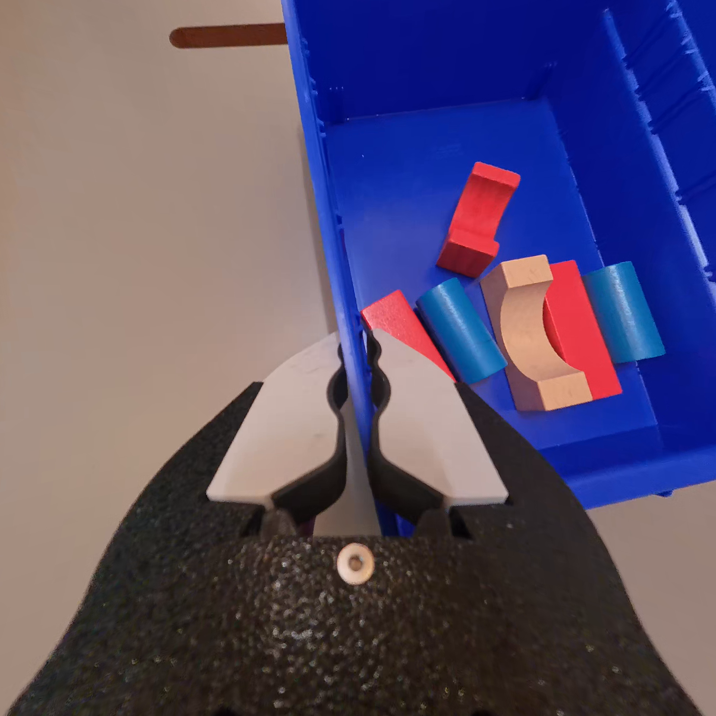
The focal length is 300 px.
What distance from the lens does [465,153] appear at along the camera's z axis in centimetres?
22.1

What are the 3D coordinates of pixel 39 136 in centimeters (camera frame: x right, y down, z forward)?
(-22.6, -15.7, 21.3)

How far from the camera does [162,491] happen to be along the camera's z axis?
0.209 ft

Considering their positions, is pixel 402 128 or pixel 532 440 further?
pixel 402 128

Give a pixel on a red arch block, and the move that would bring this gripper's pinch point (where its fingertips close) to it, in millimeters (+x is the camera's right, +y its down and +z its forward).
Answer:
(478, 219), offset (78, -79, 51)

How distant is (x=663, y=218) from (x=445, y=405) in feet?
0.654

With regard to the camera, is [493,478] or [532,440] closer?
[493,478]

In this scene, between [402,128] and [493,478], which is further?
[402,128]

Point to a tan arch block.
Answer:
(531,333)

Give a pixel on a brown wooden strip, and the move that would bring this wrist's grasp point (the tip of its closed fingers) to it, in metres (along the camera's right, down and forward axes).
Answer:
(228, 37), offset (-0.101, -0.240, 0.092)

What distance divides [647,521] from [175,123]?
42.3 centimetres

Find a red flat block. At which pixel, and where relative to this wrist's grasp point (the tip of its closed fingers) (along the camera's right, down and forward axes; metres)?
[577,329], offset (0.135, -0.007, 0.041)

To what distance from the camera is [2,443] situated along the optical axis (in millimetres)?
179

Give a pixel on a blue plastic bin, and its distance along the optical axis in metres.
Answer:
[321,162], 0.115 metres

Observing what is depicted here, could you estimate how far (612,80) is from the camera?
187 mm

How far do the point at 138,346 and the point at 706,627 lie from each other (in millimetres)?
392

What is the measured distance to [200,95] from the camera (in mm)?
226

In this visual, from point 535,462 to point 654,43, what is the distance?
0.251 metres

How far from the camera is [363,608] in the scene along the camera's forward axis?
44mm

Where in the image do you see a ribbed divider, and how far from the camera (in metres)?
(658, 116), 0.170 metres

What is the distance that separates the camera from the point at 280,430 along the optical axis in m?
0.077

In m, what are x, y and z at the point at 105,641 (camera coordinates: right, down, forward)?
(-0.036, 0.040, 0.042)

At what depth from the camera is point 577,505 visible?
6.1 cm
